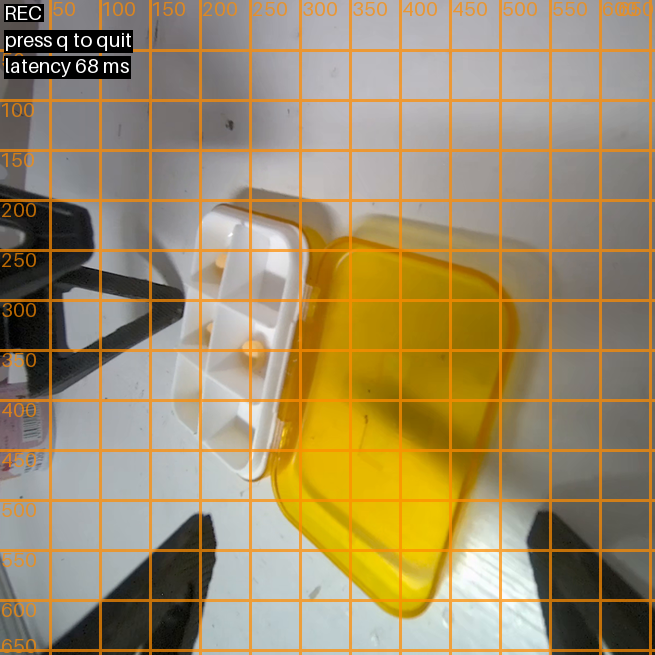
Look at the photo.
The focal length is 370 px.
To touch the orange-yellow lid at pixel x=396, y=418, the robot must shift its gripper 0.3 in to the right, 0.3 in up and 1.3 in forward.
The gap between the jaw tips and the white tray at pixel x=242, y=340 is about 3.5 in.
